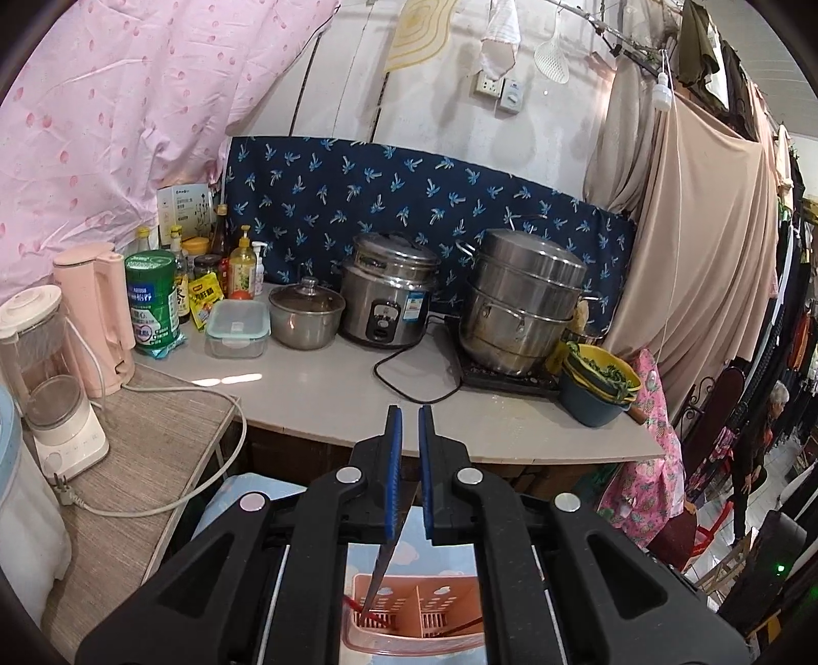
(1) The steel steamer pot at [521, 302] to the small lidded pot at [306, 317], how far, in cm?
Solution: Roughly 47.4 cm.
